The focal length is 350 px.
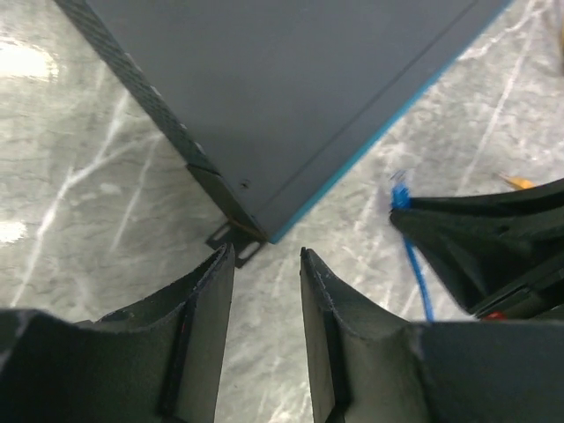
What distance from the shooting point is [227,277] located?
13.3 cm

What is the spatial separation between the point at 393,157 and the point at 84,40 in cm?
20.8

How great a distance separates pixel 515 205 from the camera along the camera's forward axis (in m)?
0.192

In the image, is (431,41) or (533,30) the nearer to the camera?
(431,41)

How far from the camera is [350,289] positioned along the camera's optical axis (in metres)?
0.097

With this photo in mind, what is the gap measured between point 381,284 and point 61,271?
229 mm

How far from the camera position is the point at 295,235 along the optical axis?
8.97 inches

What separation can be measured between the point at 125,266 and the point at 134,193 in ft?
0.124

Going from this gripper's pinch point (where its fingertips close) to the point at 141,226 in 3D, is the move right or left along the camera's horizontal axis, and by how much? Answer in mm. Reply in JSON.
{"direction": "left", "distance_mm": 64}

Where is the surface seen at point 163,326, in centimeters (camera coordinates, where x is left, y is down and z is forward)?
(2.2, 2.2, 6.6)

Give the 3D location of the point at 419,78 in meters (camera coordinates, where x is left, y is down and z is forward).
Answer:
(-0.079, -0.077, 0.195)

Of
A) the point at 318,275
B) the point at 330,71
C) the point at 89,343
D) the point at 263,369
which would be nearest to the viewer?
the point at 89,343

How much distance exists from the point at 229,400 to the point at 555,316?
0.193m

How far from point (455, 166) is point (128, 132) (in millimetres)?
273

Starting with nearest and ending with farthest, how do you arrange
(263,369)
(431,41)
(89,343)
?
(89,343) < (431,41) < (263,369)

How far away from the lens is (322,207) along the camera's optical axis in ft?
0.772

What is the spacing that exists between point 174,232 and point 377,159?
6.07 inches

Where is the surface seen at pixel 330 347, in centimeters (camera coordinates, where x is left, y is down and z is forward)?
(-0.9, 2.5, 6.3)

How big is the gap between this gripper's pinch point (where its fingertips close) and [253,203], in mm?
24

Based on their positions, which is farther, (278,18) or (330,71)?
(330,71)

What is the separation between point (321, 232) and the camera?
0.239 metres

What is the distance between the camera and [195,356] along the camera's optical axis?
0.084 m

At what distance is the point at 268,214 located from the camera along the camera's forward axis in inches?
6.31

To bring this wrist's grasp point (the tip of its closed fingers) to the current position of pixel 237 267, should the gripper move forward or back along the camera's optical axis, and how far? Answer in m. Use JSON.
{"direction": "forward", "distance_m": 0.058}

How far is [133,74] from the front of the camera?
0.128 metres

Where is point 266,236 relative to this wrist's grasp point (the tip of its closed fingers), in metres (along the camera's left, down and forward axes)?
(0.001, -0.007, 0.014)

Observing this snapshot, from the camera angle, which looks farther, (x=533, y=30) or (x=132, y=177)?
(x=533, y=30)
